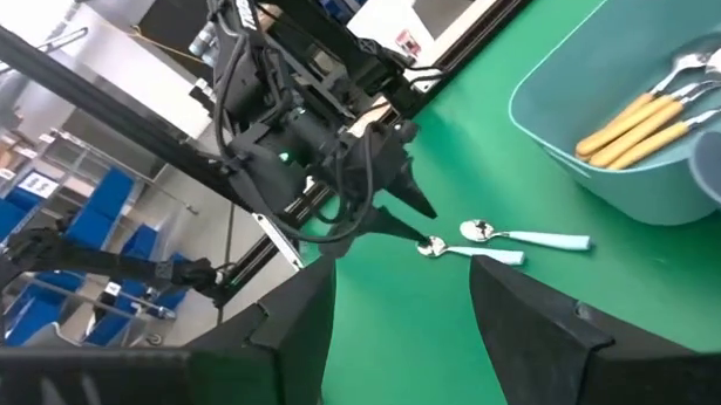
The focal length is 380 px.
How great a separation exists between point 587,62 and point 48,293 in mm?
3994

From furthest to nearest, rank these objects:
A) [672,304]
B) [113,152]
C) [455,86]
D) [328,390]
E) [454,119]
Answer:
[113,152] → [455,86] → [454,119] → [328,390] → [672,304]

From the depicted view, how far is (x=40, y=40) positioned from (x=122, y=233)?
228.9cm

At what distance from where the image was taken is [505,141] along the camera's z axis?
0.53m

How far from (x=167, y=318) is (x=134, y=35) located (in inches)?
125.06

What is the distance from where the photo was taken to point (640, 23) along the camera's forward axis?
15.38 inches

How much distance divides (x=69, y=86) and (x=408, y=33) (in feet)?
6.44

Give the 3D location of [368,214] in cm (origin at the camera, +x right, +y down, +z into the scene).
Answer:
(0.9, 1.3, 38.8)

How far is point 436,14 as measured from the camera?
2875 millimetres

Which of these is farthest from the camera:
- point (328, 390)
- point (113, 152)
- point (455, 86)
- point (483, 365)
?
point (113, 152)

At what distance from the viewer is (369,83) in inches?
26.77

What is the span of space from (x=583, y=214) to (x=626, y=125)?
10.6 cm

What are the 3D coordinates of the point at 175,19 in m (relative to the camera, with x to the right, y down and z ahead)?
(-1.973, -1.956, 4.067)

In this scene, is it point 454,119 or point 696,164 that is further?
point 454,119

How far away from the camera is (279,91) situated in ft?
1.18

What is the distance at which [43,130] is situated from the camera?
3.89 meters

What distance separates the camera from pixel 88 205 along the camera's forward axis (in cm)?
355.5

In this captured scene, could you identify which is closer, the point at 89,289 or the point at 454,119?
the point at 454,119

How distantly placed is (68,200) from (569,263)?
450.2cm

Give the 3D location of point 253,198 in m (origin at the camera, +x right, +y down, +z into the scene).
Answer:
(-0.096, -0.004, 0.345)

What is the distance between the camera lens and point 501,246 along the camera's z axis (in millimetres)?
443

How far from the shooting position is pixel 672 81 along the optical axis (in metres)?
0.39

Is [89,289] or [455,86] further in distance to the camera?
[89,289]
